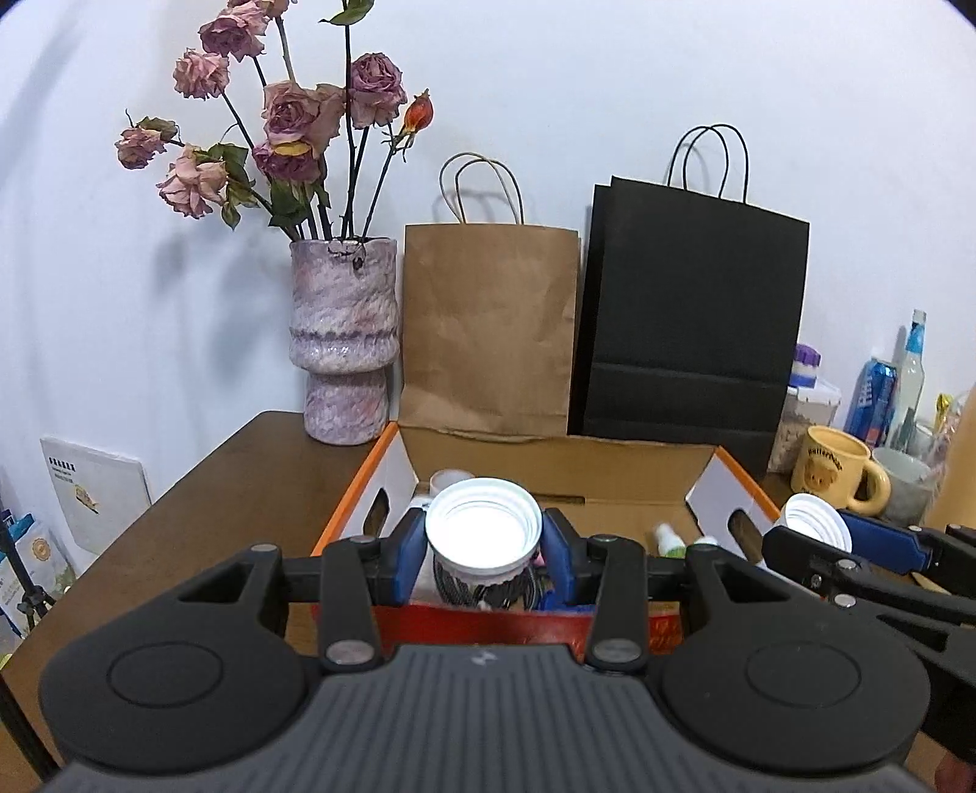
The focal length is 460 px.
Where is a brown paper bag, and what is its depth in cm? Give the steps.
Pixel: (489, 293)
Endpoints: (404, 287), (575, 300)
Apparent size = √((575 − 404)² + (300 − 287)²) = 171 px
Actual size ≈ 20.6 cm
Distance = focal length × actual size ÷ apparent size = 460 × 20.6 ÷ 171 = 55.4 cm
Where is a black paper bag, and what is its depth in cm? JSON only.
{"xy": [693, 282], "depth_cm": 44.3}
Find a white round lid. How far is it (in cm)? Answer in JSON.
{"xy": [482, 524], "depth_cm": 14.8}
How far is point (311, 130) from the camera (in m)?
0.331
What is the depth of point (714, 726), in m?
0.040
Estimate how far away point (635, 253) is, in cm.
44.0
